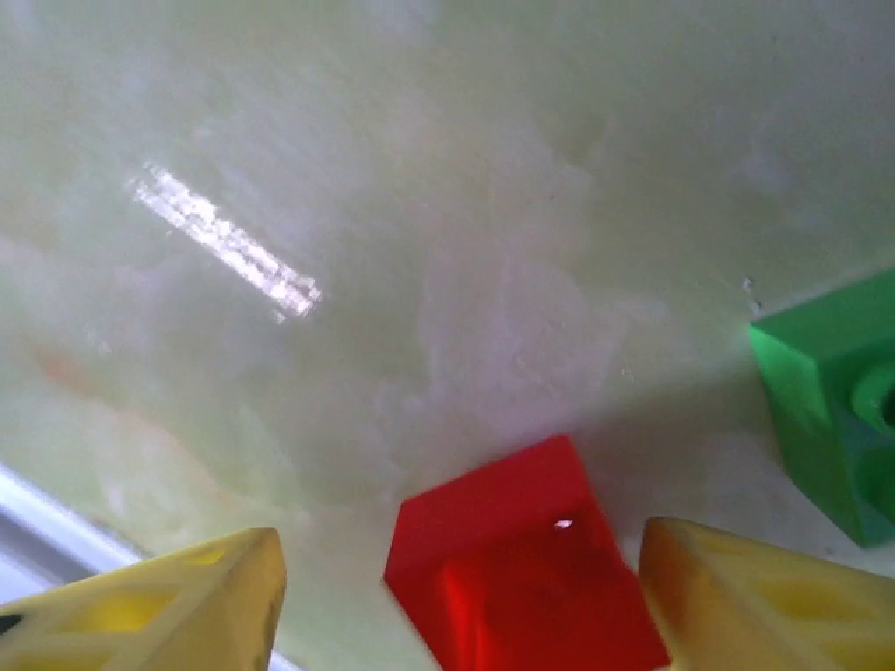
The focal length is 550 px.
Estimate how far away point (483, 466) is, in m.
0.097
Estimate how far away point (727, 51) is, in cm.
7.6
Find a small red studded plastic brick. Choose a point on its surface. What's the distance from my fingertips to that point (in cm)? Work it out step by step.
Where the fingertips would meet: at (461, 549), depth ≈ 9.3 cm
Small red studded plastic brick: at (525, 594), depth ≈ 7.7 cm
Forward = object depth - fingertip depth = 7.7 - 9.3 = -1.6 cm
Right of the fingertips ≈ 0.9 cm
Down from the fingertips ≈ 0.0 cm
Distance = √(forward² + right² + down²) = √((-1.6)² + 0.9² + 0.0²) = 1.8 cm
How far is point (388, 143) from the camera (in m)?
0.082
